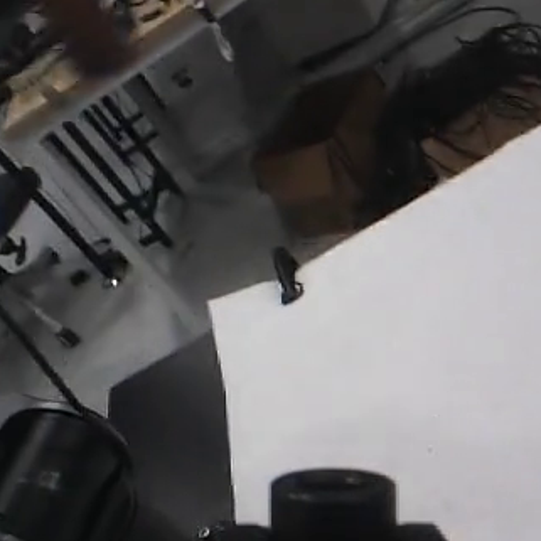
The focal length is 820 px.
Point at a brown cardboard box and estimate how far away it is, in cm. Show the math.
Position in the image: (316, 162)
Edges: (293, 231), (340, 76)
Apparent size = sqrt((340 - 293)^2 + (231 - 76)^2) = 162 px
Actual size ≈ 44.9 cm
Distance = focal length * actual size / apparent size = 820 * 44.9 / 162 = 227.3 cm
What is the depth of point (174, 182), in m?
3.214
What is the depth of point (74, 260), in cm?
330.4
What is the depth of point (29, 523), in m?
0.430
